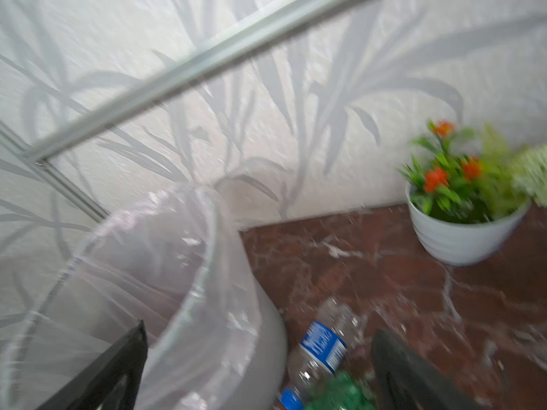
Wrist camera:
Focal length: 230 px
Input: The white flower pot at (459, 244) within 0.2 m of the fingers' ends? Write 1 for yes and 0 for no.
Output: 0
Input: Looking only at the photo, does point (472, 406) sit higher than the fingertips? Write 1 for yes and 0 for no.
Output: 0
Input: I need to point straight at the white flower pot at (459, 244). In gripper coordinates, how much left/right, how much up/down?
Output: right: 0.285 m, down: 0.099 m
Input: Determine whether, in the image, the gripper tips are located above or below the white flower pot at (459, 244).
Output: below
